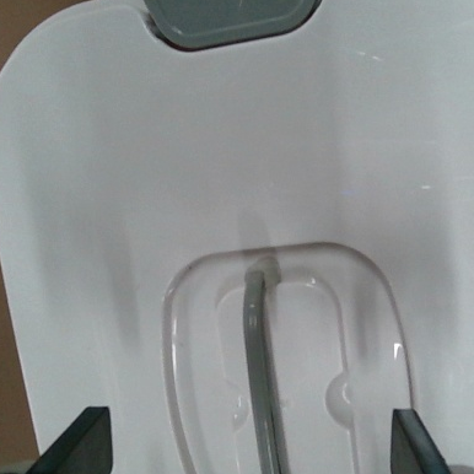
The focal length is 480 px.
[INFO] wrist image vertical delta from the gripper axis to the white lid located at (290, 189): 84 mm up
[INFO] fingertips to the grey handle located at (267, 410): 22 mm
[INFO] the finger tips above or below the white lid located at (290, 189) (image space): Below
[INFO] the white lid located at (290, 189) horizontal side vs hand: Right
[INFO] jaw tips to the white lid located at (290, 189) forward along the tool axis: 11 mm
